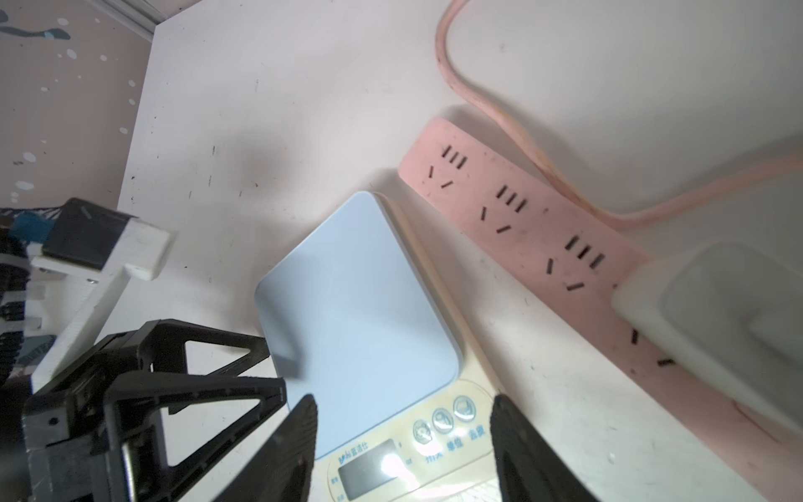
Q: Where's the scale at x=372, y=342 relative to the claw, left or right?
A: Left, I think.
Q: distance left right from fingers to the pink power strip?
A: Best guess: 3.0 in to the right.
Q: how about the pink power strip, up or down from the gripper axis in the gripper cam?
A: Move up in the image.
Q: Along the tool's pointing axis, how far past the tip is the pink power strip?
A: Approx. 2.3 in.
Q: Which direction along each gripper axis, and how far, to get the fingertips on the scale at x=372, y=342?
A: You'd move 0.8 in to the left, 1.5 in down and 2.7 in forward.
